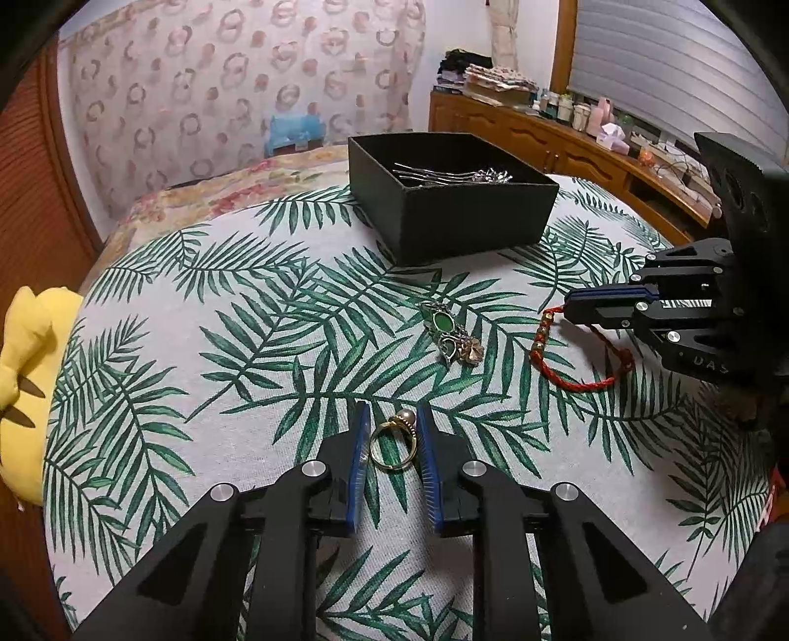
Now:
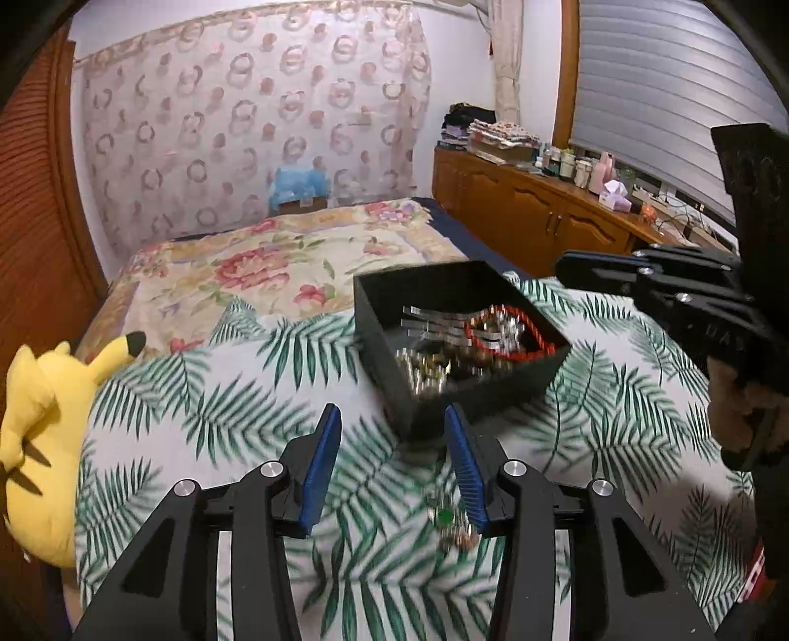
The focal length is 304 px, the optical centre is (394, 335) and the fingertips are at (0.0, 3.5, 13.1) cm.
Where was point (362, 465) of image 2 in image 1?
[353, 284]
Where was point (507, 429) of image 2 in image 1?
[503, 263]
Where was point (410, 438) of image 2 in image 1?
[401, 259]
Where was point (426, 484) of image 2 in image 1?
[422, 297]
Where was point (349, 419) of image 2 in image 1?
[342, 250]
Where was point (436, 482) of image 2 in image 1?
[433, 297]
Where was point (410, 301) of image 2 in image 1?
[403, 160]
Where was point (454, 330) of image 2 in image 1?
[445, 179]
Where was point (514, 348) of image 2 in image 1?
[502, 182]
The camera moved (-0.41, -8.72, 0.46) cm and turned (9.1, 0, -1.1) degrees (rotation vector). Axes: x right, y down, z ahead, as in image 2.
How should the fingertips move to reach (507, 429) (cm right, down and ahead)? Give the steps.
Same point in image 1: (503, 263)
Lens distortion: too large to triangulate
Depth ≈ 20.7 cm
Right of the camera ≈ 8.3 cm
Down from the camera ≈ 6.9 cm
From the fingertips = (right, down, depth) − fingertips = (8.3, 6.9, 20.7) − (0.0, 3.5, 13.1) = (8.3, 3.4, 7.6) cm
Would closing now pinch that exact spot? no
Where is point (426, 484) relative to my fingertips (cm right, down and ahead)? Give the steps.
Same point in image 1: (422, 297)
Lens distortion: too large to triangulate
Depth ≈ 17.5 cm
Right of the camera ≈ 2.0 cm
Down from the camera ≈ 9.4 cm
From the fingertips = (right, down, depth) − fingertips = (2.0, 9.4, 17.5) − (0.0, 3.5, 13.1) = (2.0, 5.9, 4.4) cm
Would closing now pinch that exact spot? no
